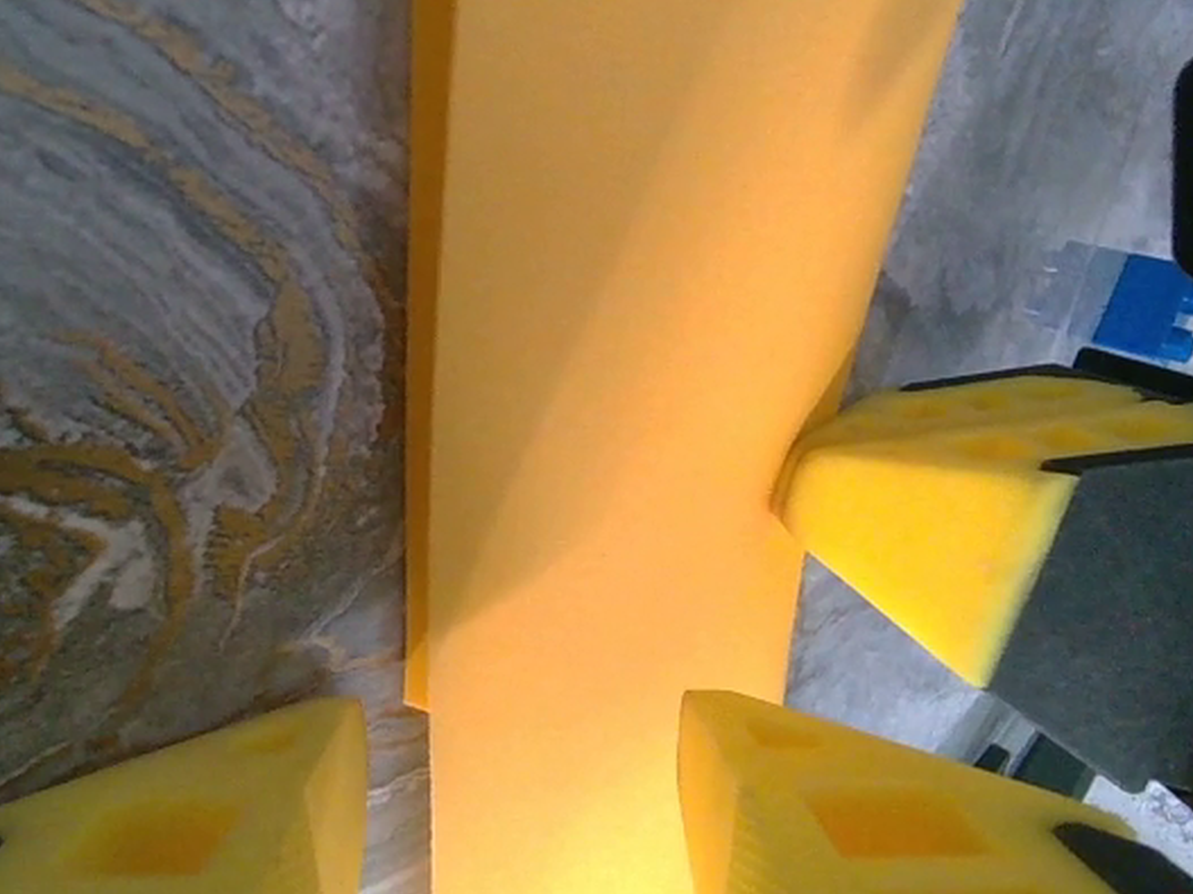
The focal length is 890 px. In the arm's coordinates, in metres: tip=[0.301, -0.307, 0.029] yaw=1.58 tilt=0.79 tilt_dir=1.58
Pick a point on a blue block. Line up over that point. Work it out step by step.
Blue block: at (1151, 304)
Where the gripper would land: (437, 679)
Gap right in the image ≈ 0.293 m
Gap up in the image ≈ -0.025 m, after correcting for the viewing angle (in raw pixels, the point is above the landing spot)
Image right, in the arm's axes = (cos(yaw), sin(yaw)) = (cos(1.58), sin(1.58)) = (-0.009, 1.000)
Image up, in the arm's axes = (-sin(yaw), cos(yaw)) = (-1.000, -0.009)
Move = gap right · image right + gap up · image up = 0.293 · (-0.009, 1.000) + (-0.025) · (-1.000, -0.009) = (0.022, 0.293) m
New position = tip + move = (0.301, -0.307) + (0.022, 0.293) = (0.323, -0.014) m
Distance to move = √(0.022² + 0.293²) = 0.294 m
Already lined up (within 0.02 m)? 0.294 ≥ 0.02, so no
